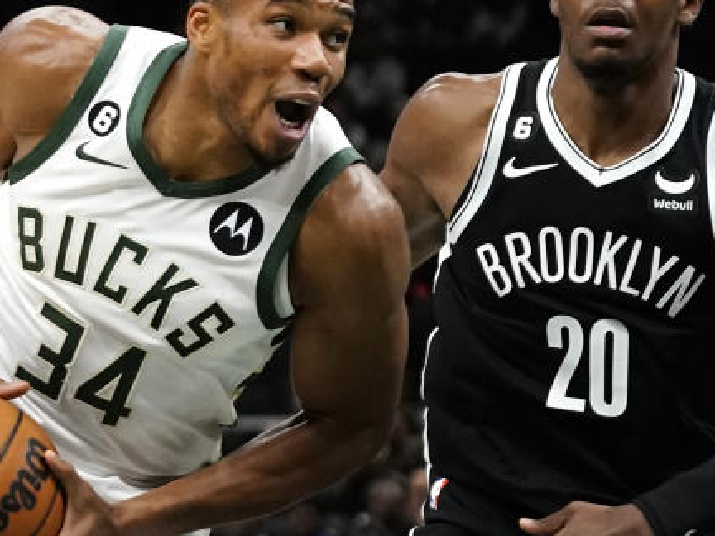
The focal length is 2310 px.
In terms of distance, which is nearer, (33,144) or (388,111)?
(33,144)

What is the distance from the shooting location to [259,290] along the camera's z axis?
460 cm

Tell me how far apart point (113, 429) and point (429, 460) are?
2.13 ft

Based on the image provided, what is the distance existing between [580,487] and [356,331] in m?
0.54

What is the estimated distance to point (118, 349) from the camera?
4653 millimetres

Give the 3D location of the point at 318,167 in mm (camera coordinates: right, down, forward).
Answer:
(-77, -199, 4614)

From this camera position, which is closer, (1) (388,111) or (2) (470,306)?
(2) (470,306)

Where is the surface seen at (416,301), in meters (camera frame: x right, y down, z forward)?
(0.33, 0.19, 13.06)

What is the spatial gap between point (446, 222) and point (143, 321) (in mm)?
673

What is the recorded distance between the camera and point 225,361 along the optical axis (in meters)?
4.68

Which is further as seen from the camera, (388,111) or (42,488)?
(388,111)

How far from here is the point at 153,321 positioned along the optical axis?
4.61m

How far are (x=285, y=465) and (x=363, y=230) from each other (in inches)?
20.2

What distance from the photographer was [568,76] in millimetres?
4726

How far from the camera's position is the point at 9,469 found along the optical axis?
14.4 feet

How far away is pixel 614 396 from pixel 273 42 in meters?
0.96

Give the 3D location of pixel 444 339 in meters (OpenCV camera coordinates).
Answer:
(0.18, 0.15, 4.73)

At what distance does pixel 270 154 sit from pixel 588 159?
643mm

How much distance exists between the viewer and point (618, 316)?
4544 millimetres

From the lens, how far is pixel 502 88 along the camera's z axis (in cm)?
479

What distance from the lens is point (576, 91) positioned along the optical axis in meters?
4.69
